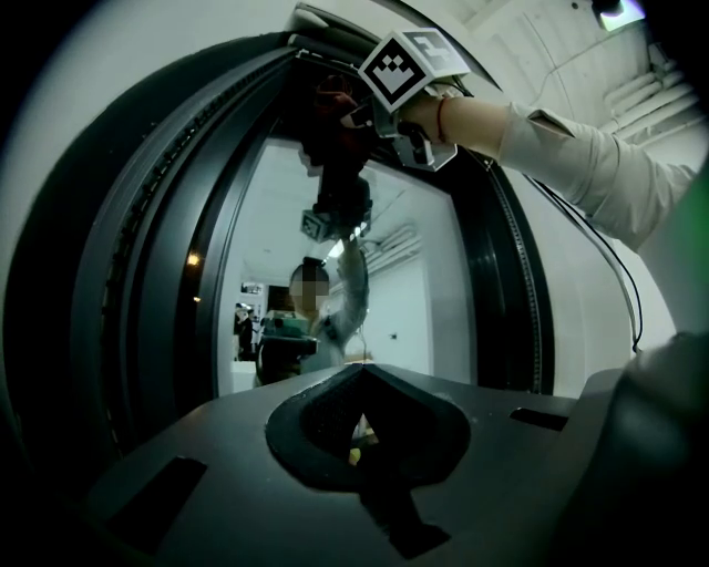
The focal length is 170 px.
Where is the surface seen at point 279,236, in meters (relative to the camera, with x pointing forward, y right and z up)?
(2.767, -1.398, 0.810)

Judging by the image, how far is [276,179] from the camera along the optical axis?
1638 mm

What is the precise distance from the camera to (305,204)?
6.781 ft

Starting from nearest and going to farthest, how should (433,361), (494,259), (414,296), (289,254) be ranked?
(494,259), (433,361), (414,296), (289,254)

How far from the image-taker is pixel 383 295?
3.439 metres

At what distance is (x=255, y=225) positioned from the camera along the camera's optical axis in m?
2.394

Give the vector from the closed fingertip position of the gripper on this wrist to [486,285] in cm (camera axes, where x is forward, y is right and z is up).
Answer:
(33.6, 39.3, 4.3)

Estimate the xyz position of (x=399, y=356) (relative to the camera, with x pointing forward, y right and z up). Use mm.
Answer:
(2931, 773, -1397)

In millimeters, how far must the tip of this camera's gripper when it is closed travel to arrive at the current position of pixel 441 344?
649

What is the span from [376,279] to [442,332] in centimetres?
307.0

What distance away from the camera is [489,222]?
43.6 cm

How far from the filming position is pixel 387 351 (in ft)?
10.559

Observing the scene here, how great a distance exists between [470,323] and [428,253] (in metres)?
0.376

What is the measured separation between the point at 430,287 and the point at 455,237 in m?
0.250

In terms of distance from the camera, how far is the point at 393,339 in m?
3.095

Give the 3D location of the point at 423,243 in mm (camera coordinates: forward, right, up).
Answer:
(778, 322, 190)

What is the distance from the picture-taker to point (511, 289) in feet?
1.211

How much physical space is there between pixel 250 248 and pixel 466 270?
145.89 inches

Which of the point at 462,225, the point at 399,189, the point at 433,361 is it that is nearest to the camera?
the point at 462,225

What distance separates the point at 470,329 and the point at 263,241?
3.382 metres

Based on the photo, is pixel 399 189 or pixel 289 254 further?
pixel 289 254

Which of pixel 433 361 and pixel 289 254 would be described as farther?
pixel 289 254

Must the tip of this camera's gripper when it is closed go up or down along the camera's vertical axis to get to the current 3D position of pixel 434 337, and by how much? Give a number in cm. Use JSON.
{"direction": "down", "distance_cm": 18.9}

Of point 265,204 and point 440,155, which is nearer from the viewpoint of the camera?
point 440,155

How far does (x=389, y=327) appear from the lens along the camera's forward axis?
322.8 centimetres

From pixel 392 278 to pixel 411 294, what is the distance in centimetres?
56.5

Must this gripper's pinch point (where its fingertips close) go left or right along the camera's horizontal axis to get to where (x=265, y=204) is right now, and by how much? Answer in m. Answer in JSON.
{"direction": "left", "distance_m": 1.275}
